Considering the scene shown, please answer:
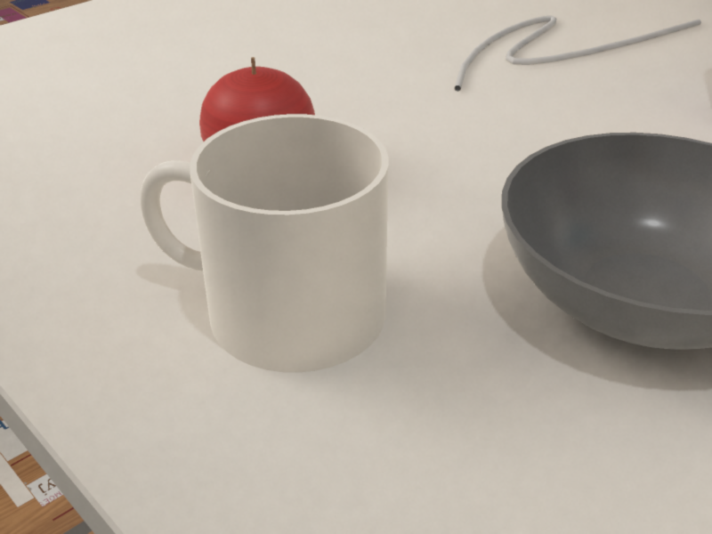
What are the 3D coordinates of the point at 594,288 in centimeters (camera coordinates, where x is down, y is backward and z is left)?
(1.0, -39.9, -10.5)

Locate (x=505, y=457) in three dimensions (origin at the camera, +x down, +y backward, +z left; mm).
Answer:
(82, -391, -65)

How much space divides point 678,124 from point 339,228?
34.6cm

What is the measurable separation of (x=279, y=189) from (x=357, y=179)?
0.045 meters

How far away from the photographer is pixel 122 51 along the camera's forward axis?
74.0 centimetres

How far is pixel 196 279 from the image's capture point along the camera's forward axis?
19.46 inches

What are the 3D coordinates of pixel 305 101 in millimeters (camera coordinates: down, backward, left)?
(-101, -553, 31)

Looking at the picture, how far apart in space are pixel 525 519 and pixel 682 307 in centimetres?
16.3

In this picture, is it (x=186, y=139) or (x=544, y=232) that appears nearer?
(x=544, y=232)

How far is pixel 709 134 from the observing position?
0.621m

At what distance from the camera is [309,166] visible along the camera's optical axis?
18.41 inches

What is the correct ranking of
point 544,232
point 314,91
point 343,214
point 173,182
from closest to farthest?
1. point 343,214
2. point 544,232
3. point 173,182
4. point 314,91

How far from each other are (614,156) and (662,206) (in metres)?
0.039

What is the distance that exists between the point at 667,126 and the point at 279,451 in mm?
387

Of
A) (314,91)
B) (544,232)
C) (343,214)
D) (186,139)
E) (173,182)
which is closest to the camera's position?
(343,214)

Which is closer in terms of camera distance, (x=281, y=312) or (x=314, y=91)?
(x=281, y=312)

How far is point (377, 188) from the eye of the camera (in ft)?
1.315

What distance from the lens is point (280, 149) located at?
1.512 feet

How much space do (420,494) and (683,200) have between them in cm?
24.7

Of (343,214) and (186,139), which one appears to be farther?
(186,139)

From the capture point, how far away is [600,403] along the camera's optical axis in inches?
16.41

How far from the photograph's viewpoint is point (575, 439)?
39.9cm

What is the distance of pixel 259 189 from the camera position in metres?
0.470
